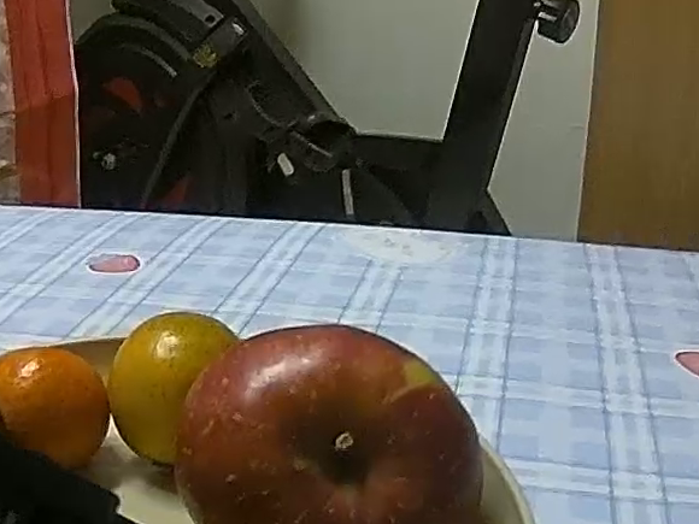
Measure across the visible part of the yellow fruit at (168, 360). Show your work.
True size ≈ 4.1 cm
Edges: (126, 442), (194, 313)
Apparent size = √((194 - 126)² + (442 - 313)²) = 146 px
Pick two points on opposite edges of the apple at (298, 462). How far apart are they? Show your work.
True size ≈ 6.7 cm
Edges: (175, 471), (480, 451)
Apparent size = √((480 - 175)² + (471 - 451)²) = 306 px
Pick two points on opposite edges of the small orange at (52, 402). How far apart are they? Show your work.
True size ≈ 3.6 cm
Edges: (26, 349), (84, 464)
Apparent size = √((84 - 26)² + (464 - 349)²) = 129 px
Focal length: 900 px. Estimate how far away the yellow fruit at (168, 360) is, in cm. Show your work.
Depth = focal length · true size / apparent size = 900 · 4.1 / 146 = 25.3 cm
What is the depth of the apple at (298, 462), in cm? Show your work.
Depth = focal length · true size / apparent size = 900 · 6.7 / 306 = 19.7 cm
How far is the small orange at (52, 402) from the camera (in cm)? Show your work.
Depth = focal length · true size / apparent size = 900 · 3.6 / 129 = 25.1 cm
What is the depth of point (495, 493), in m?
0.210
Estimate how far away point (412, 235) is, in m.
0.457
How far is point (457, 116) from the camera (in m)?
1.009
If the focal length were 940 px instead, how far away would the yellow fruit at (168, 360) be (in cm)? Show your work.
Depth = focal length · true size / apparent size = 940 · 4.1 / 146 = 26.4 cm
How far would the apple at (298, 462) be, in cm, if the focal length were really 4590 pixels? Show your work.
Depth = focal length · true size / apparent size = 4590 · 6.7 / 306 = 100.5 cm
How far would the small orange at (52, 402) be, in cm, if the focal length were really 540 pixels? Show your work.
Depth = focal length · true size / apparent size = 540 · 3.6 / 129 = 15.1 cm
